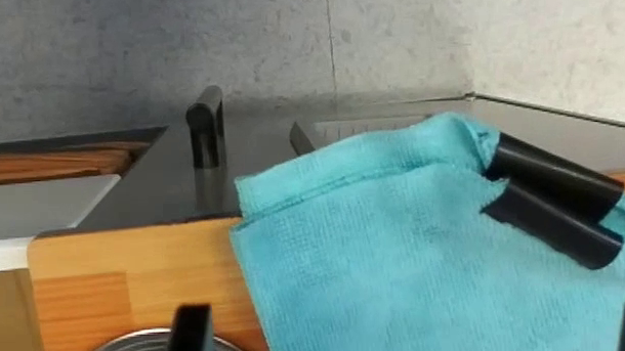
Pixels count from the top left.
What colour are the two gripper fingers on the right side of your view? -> Black
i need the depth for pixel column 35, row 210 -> 37.5 centimetres.
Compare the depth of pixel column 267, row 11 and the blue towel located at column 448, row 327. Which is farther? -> Pixel column 267, row 11.
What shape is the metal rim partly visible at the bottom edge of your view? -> It is curved, like part of a circle.
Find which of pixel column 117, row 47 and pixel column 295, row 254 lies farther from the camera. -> Pixel column 117, row 47.
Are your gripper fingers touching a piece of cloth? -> Yes, they are.
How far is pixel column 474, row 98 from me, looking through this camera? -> 87.5 centimetres.
